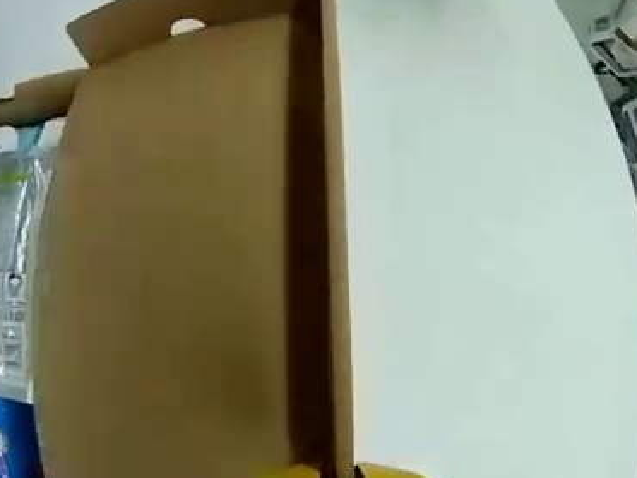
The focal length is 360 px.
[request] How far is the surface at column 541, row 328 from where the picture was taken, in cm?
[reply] 30.1 centimetres
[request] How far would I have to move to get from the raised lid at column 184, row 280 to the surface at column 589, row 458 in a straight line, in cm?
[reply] 46.1 centimetres
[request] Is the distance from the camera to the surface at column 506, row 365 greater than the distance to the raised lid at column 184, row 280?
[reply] Yes
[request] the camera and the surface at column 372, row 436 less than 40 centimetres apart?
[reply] Yes
